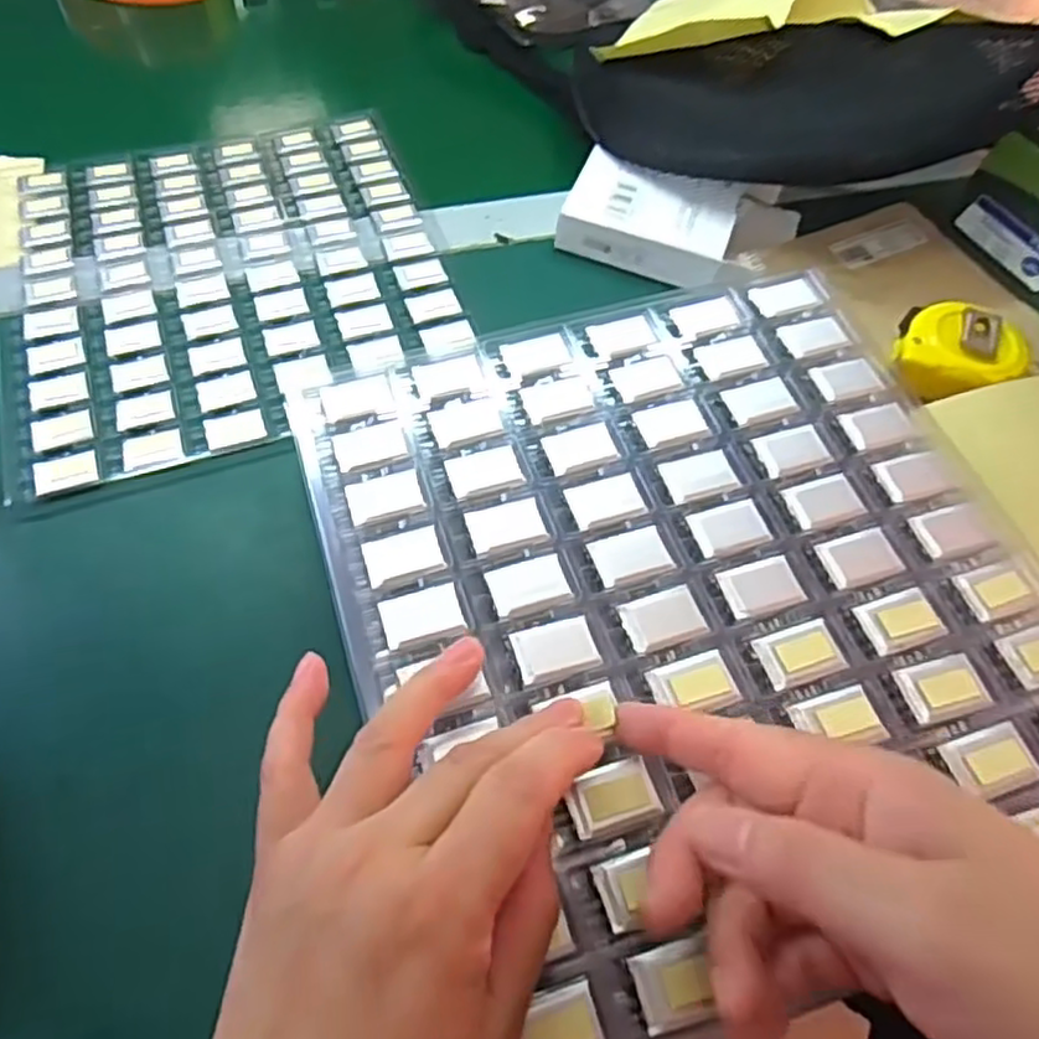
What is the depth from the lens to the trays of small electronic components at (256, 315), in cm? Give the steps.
Edge pixels: (6, 394), (449, 274)
Real size across the line of sight ≈ 28.0 cm
Apparent size = √((449 - 6)² + (394 - 274)²) = 459 px
Focal length ≈ 790 px
Depth = focal length × real size / apparent size = 790 × 28.0 / 459 = 48.2 cm
